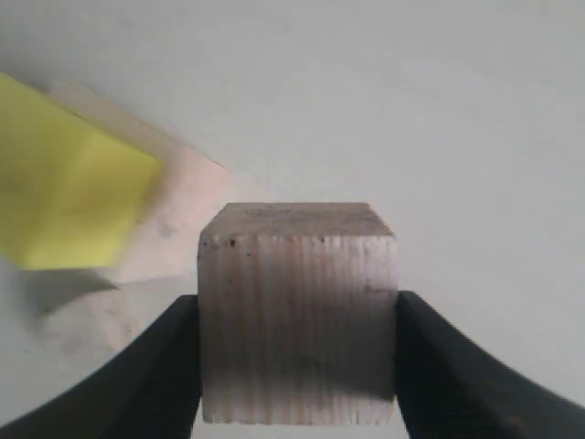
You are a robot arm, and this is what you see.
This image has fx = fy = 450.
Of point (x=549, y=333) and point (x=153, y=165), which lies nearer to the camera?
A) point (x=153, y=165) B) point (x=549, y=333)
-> A
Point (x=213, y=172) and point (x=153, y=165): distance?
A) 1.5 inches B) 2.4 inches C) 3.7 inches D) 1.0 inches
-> B
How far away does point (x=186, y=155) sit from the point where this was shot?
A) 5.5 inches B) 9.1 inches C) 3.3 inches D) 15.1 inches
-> B
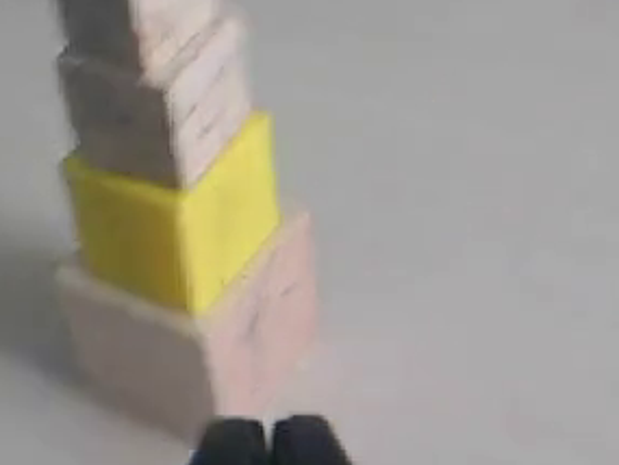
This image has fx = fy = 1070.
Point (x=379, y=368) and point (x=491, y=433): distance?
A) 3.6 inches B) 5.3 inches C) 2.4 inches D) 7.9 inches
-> C
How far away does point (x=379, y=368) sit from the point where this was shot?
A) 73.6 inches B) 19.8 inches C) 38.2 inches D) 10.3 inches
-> B
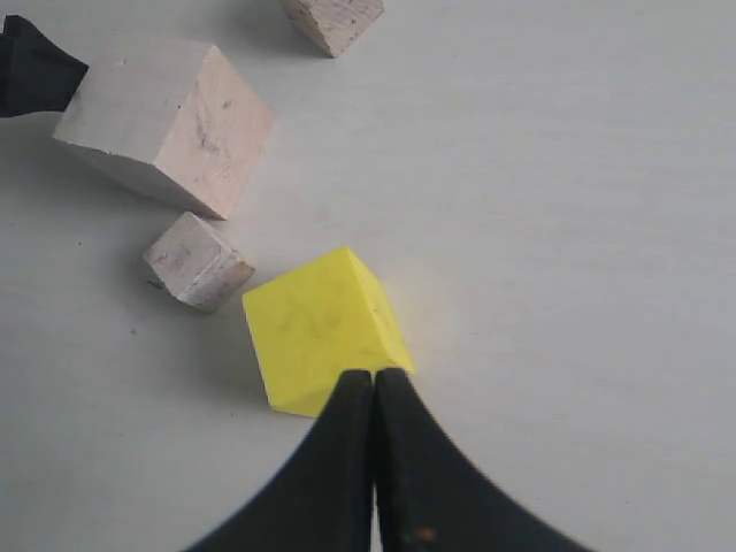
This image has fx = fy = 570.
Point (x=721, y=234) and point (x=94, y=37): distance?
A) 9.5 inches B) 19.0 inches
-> B
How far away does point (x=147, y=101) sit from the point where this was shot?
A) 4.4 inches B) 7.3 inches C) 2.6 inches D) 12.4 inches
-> D
